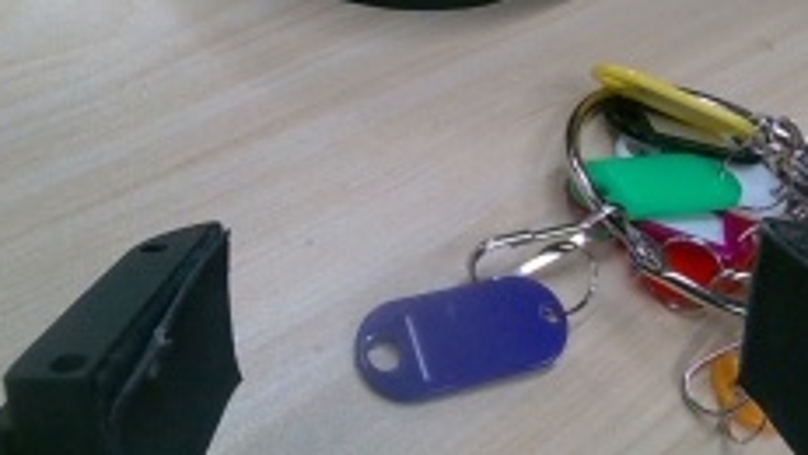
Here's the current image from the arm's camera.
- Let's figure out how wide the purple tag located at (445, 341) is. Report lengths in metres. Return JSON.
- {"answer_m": 0.021}
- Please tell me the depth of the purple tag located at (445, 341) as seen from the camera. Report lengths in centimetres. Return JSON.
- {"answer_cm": 15.8}
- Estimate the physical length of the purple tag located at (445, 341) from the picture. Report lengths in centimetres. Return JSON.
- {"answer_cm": 4.7}
